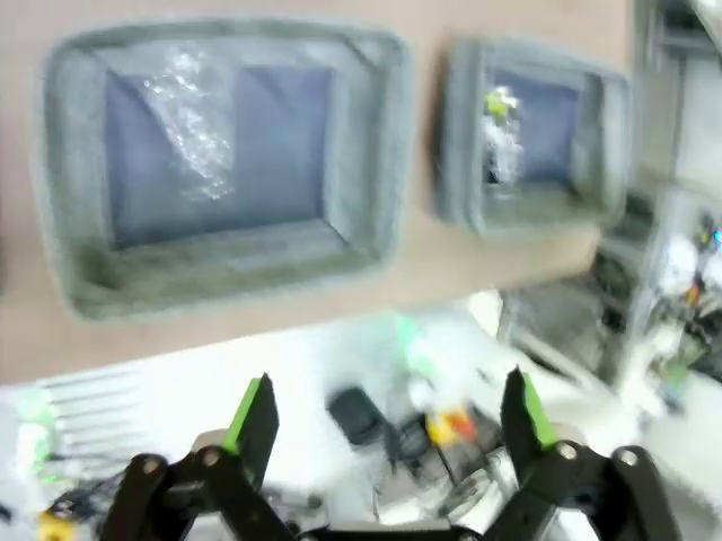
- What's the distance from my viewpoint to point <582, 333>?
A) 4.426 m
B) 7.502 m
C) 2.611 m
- C) 2.611 m
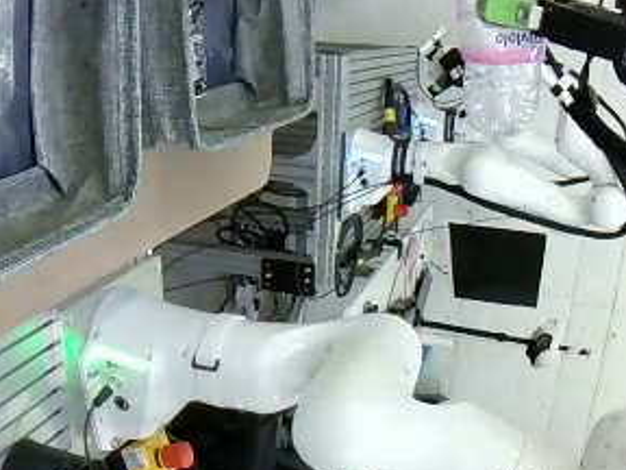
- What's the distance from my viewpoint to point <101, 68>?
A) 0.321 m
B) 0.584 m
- B) 0.584 m
